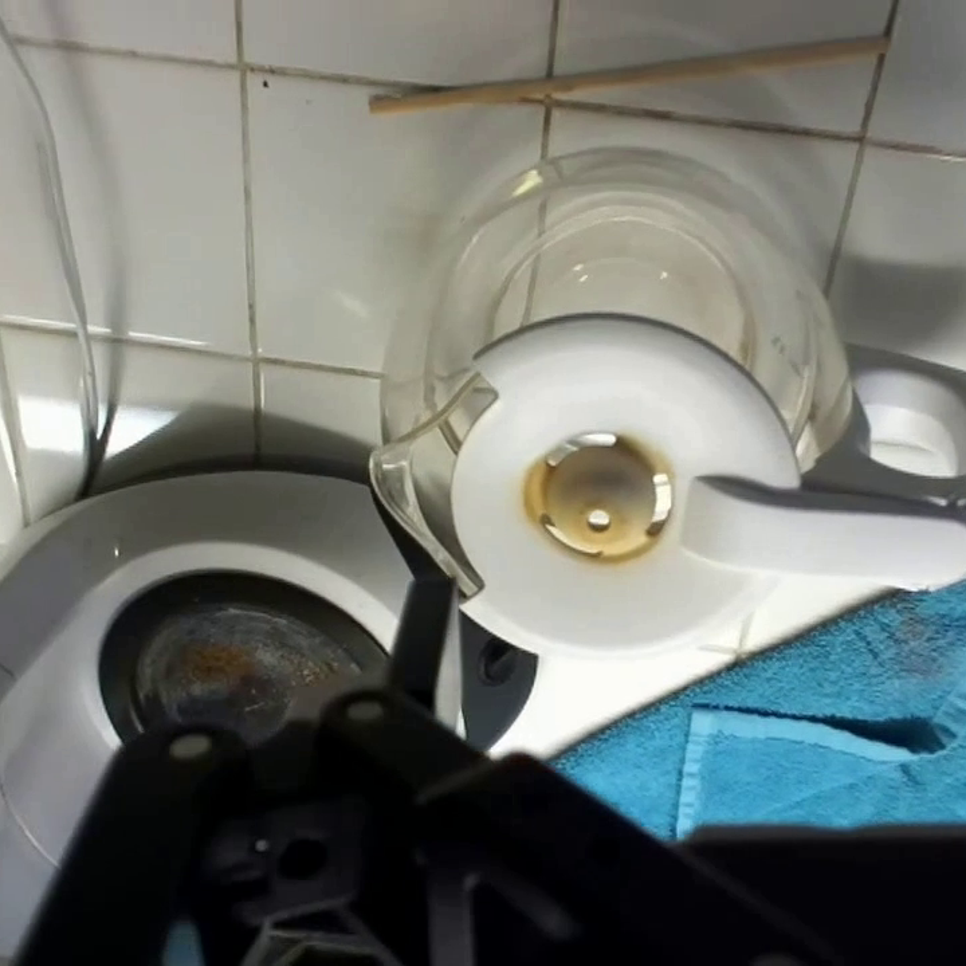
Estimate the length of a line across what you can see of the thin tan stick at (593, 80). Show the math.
True span ~ 18.1 cm
Opposite edges: (369, 108), (887, 44)
Apparent span = sqrt((887 - 369)**2 + (108 - 44)**2) = 522 px
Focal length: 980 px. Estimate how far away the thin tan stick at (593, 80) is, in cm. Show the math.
Distance = focal length * true span / apparent span = 980 * 18.1 / 522 = 34.0 cm
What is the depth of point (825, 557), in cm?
26.4
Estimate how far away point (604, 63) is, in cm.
34.4
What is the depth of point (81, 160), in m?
0.381
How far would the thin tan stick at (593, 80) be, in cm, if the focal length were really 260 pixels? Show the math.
Distance = focal length * true span / apparent span = 260 * 18.1 / 522 = 9.0 cm
